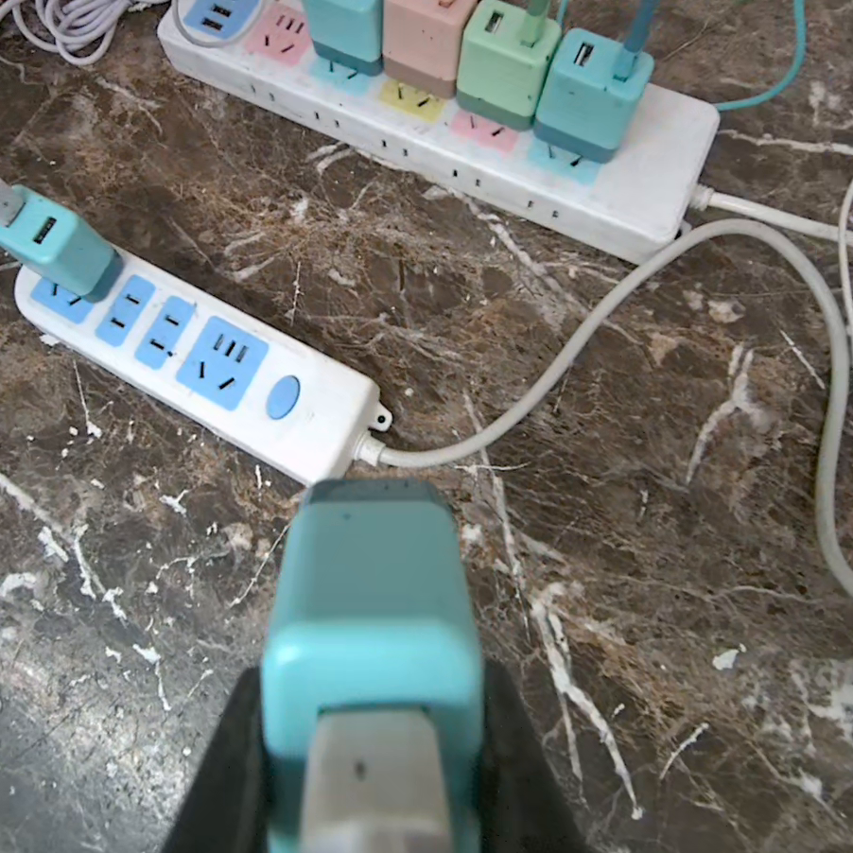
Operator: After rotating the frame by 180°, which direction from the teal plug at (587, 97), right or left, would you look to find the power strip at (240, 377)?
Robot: right
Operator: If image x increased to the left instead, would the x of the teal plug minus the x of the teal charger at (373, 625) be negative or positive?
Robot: negative
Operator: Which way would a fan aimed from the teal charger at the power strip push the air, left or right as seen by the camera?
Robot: left
